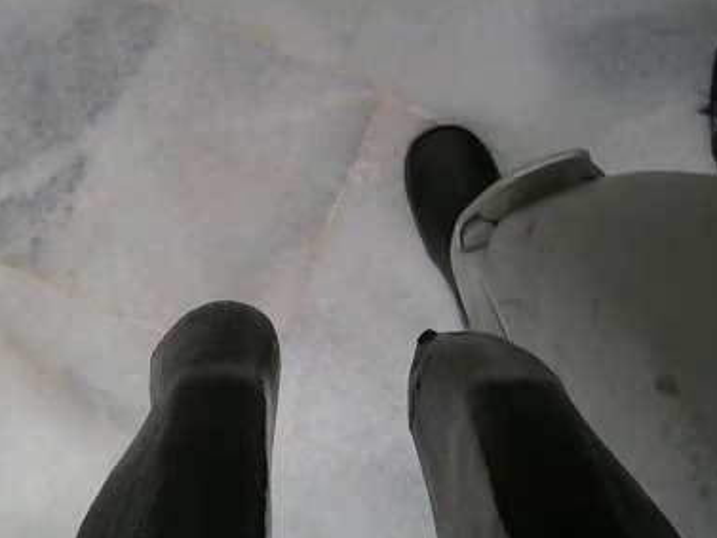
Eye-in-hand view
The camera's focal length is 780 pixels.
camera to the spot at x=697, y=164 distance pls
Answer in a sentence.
Looking through the camera, the spot at x=697, y=164 is about 60.7 centimetres away.
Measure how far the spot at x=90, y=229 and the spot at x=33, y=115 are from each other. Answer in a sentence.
Going straight from the spot at x=90, y=229 to the spot at x=33, y=115 covers 10.5 centimetres.
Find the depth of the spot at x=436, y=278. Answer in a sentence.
In camera coordinates, the spot at x=436, y=278 has a depth of 62.9 centimetres.
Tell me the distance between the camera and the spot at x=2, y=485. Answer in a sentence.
In camera coordinates, the spot at x=2, y=485 has a depth of 67.8 centimetres.
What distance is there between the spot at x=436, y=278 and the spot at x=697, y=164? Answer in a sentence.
The distance of the spot at x=436, y=278 from the spot at x=697, y=164 is about 21.3 centimetres.
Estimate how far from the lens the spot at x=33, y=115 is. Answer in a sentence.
The spot at x=33, y=115 appears at a camera distance of 60.7 centimetres.
